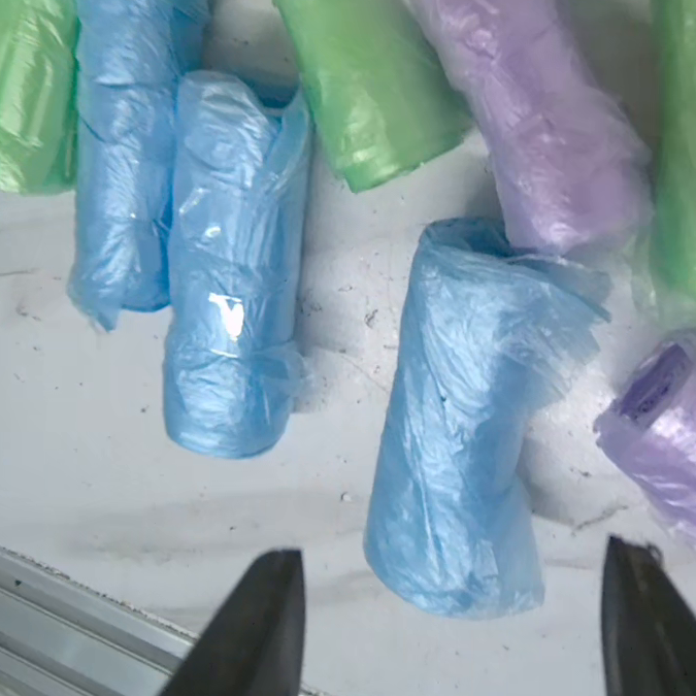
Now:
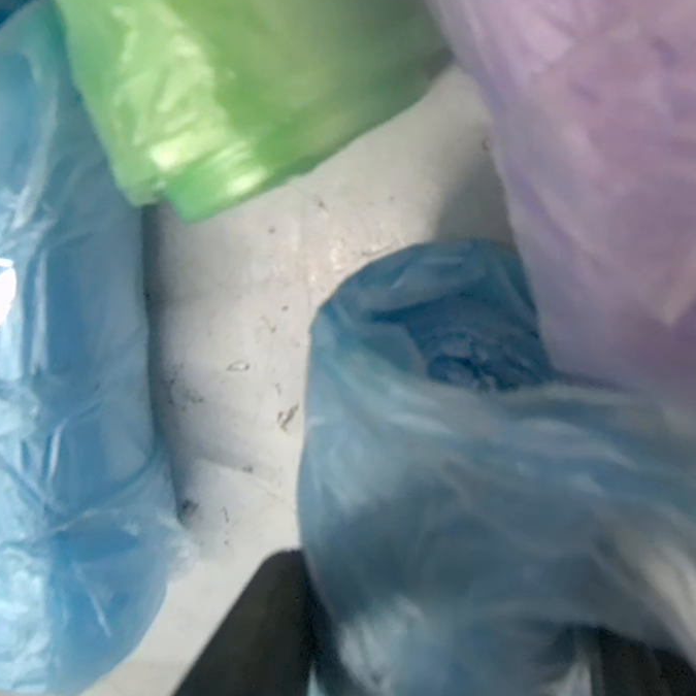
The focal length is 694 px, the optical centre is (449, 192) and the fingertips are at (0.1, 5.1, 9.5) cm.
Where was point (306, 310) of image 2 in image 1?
[391, 251]
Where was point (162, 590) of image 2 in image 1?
[288, 416]
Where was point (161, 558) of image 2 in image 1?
[294, 393]
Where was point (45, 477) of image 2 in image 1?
[256, 323]
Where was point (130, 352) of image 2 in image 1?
[294, 272]
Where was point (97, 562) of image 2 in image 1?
[271, 378]
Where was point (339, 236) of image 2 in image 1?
[412, 213]
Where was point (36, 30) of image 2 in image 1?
[303, 102]
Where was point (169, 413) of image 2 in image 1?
[301, 317]
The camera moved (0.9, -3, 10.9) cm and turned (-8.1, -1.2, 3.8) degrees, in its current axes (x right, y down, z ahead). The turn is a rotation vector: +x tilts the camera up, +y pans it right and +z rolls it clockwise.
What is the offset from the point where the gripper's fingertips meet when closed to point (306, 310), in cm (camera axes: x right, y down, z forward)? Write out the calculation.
Same point in image 1: (391, 251)
Lens distortion: small
With the camera's turn undone = (391, 251) rotated by (8.1, 1.2, -3.8) degrees = (407, 156)
Shift in y = 156 - 310 = -154 px
Pixels from centre = 156 - 192 = -36 px
Depth = (focal length * move down - pixels from centre * move ahead) / shift = (694 * (-3) - (-36) * 10.9) / (-154) = (-2082 - (-392.4)) / (-154) = -1689.6 / (-154) = 11.0 cm
Right of the camera ~ -2.3 cm
Down from the camera ~ 1.7 cm
From the fingertips = (right, down, depth) - fingertips = (-2.3, 1.7, 11.0) - (0.1, 5.1, 9.5) = (-2.4, -3.4, 1.5) cm
Between the fingers? no
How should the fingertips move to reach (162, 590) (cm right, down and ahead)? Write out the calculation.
Same point in image 1: (288, 416)
Lens distortion: small
With the camera's turn undone = (288, 416) rotated by (8.1, 1.2, -3.8) degrees = (320, 320)
Shift in y = 320 - 590 = -270 px
Pixels from centre = 320 - 192 = 128 px
Depth = (focal length * move down - pixels from centre * move ahead) / shift = (694 * (-3) - 128 * 10.9) / (-270) = (-2082 - 1395.2) / (-270) = -3477.2 / (-270) = 12.9 cm
Right of the camera ~ -5.3 cm
Down from the camera ~ 6.9 cm
From the fingertips = (right, down, depth) - fingertips = (-5.3, 6.9, 12.9) - (0.1, 5.1, 9.5) = (-5.4, 1.8, 3.4) cm
Between the fingers? no
